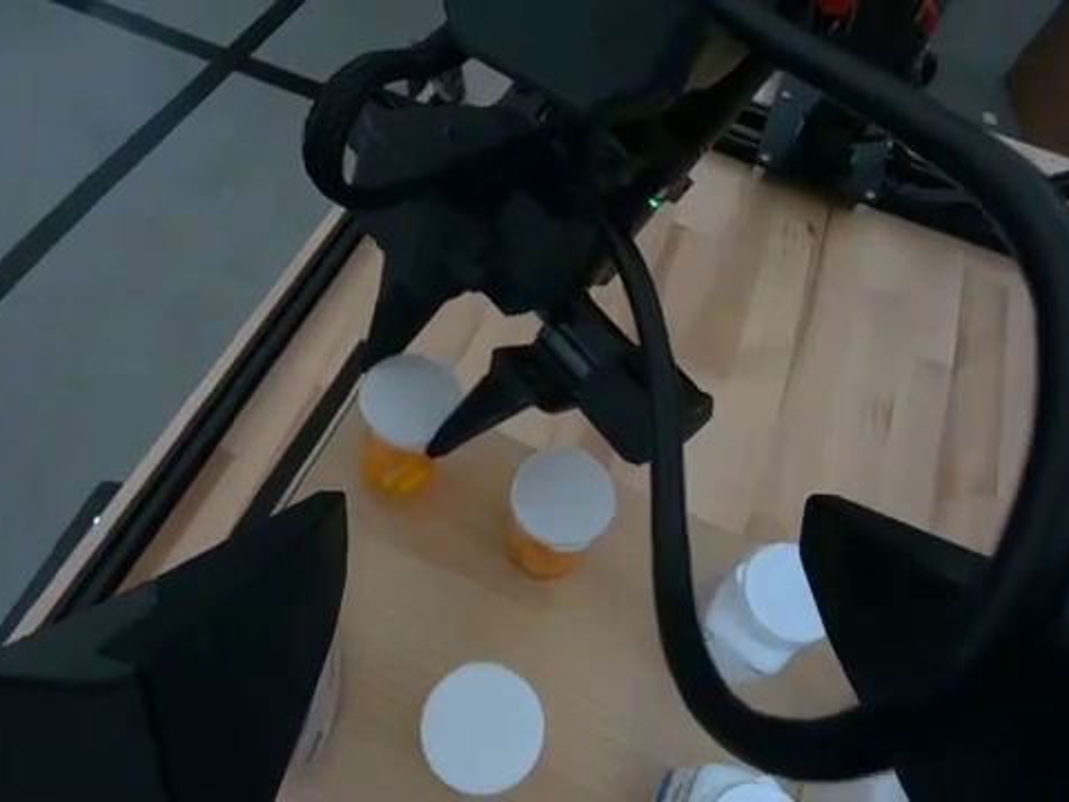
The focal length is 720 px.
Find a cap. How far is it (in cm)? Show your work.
Location: (482, 720)
Opposite edges: (422, 728), (542, 728)
Apparent size = 542 - 422 = 120 px
Actual size ≈ 4.3 cm
Depth = focal length · actual size / apparent size = 720 · 4.3 / 120 = 25.8 cm
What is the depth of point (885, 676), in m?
0.088
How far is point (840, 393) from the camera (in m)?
0.615
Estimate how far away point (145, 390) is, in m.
1.472
